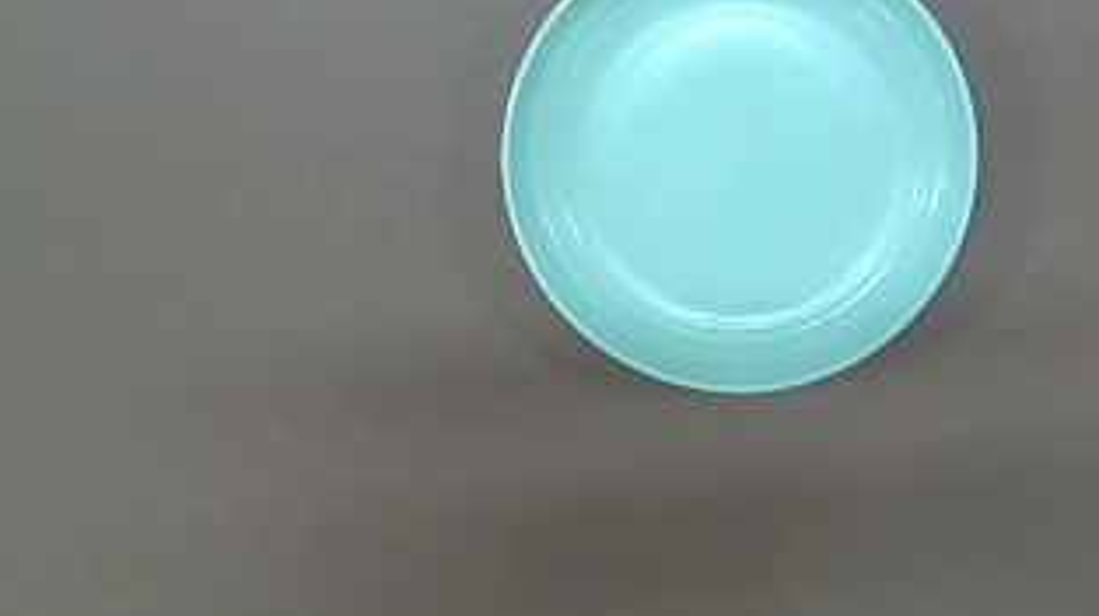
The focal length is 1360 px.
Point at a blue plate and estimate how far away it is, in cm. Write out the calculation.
Position in the image: (743, 145)
Opposite edges: (502, 157), (974, 157)
Span in pixels = 974 - 502 = 472 px
Physical span: about 19.6 cm
Distance from the camera = focal length * physical span / span in pixels = 1360 * 19.6 / 472 = 56.5 cm
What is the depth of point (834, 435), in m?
0.603
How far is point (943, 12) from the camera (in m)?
0.580
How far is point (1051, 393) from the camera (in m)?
0.599
